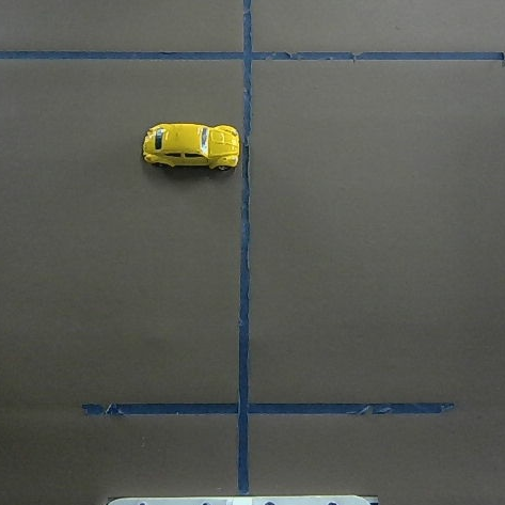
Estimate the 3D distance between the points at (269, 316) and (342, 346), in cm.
8.2
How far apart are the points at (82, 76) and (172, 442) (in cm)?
42.4
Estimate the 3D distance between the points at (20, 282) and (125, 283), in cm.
11.1
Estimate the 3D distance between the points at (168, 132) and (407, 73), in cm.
29.6
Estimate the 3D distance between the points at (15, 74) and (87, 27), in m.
0.10
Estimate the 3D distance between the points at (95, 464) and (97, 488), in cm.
2.2
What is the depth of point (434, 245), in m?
0.82
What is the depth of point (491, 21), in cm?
91.9
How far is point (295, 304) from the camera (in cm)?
79.5
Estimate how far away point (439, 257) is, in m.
0.81
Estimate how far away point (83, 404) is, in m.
0.76
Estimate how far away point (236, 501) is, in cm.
70.0
